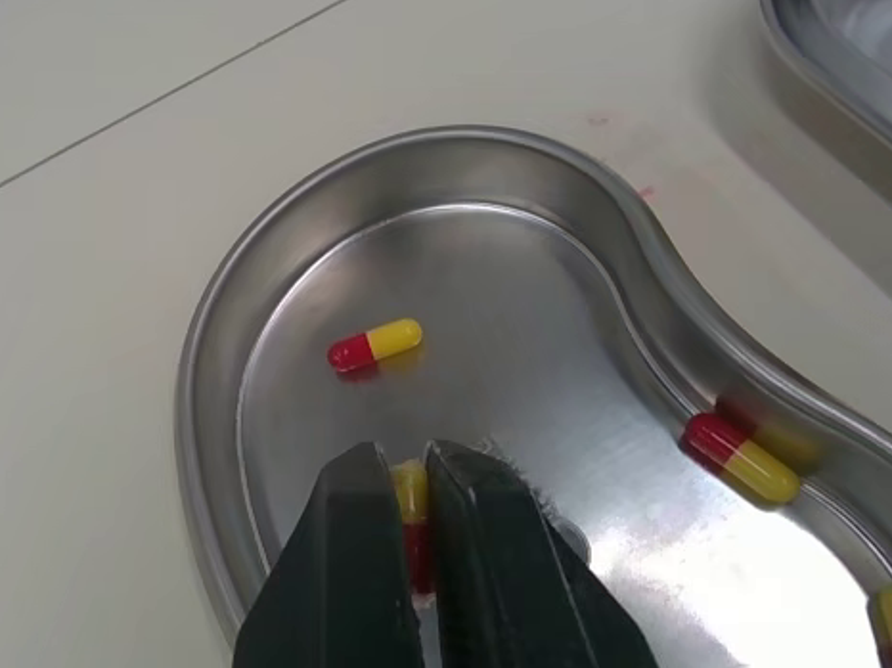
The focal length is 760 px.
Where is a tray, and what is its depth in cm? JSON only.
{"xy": [567, 356], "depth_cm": 16.4}
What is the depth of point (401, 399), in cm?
17.3
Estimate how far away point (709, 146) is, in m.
0.19
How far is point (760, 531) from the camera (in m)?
0.14
